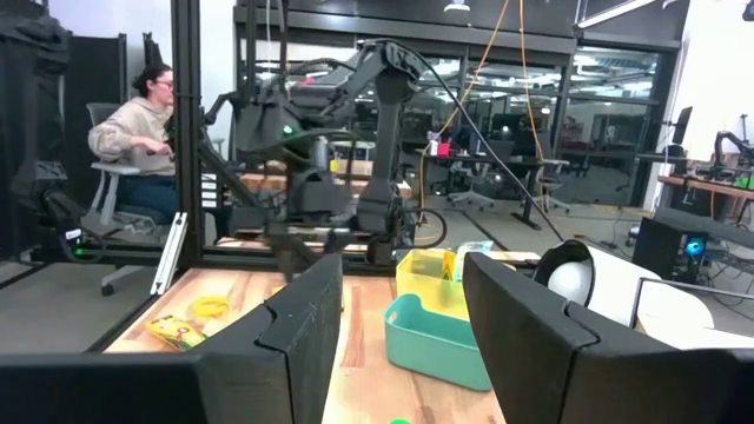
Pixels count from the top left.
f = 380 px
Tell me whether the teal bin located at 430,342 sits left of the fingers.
No.
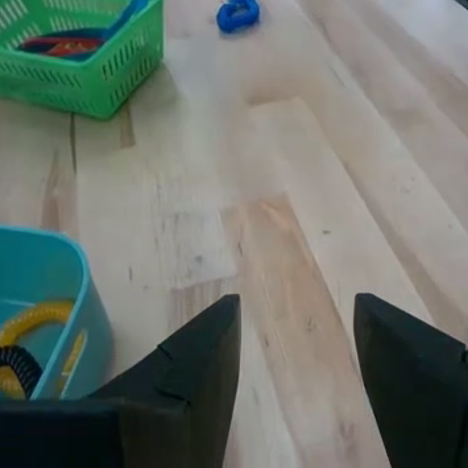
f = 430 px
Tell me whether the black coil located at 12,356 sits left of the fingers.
Yes.
